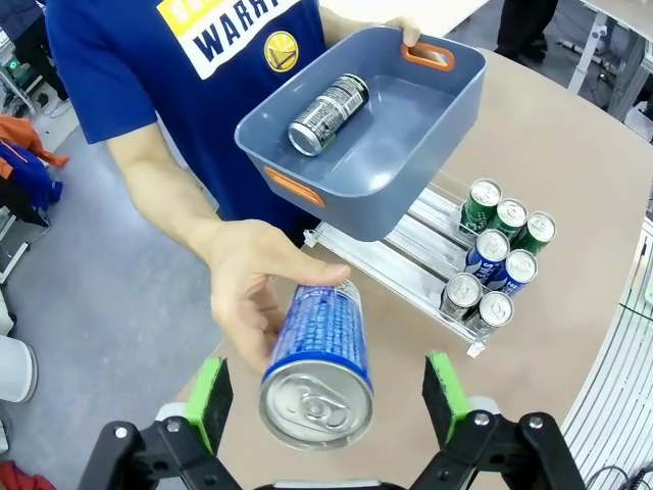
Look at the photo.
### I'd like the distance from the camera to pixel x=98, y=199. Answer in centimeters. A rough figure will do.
About 204 centimeters

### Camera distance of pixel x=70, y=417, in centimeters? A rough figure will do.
About 148 centimeters

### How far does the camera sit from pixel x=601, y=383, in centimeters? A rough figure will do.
About 62 centimeters

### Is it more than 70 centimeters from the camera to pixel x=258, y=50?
Nope

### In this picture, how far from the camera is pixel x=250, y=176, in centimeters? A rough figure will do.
About 64 centimeters

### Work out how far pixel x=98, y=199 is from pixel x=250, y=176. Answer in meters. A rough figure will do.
About 1.95 meters

